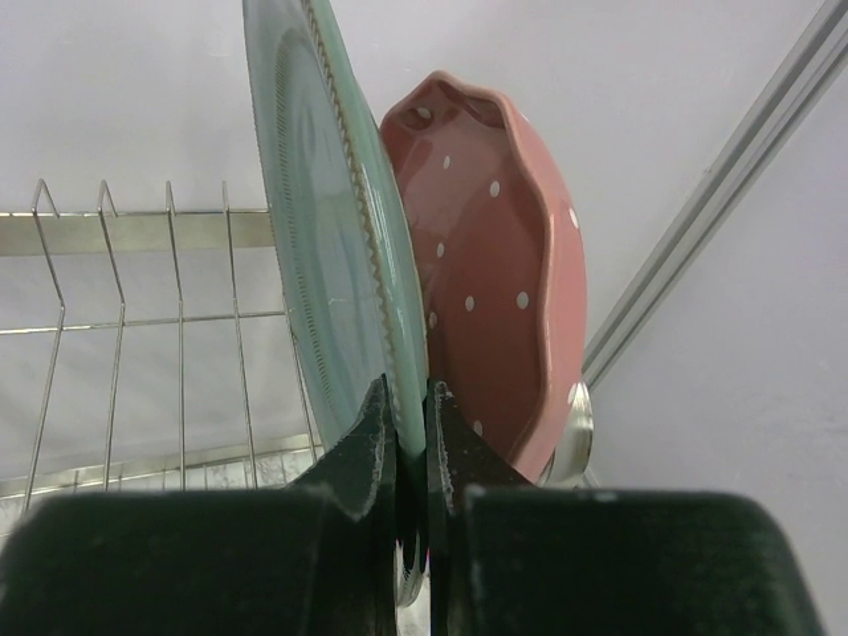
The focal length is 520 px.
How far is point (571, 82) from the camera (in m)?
0.364
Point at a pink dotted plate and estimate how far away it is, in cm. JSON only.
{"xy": [513, 383], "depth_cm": 16.3}
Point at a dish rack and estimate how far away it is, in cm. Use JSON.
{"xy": [127, 232], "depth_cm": 30.0}
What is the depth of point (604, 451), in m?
0.691
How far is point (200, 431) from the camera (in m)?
0.535
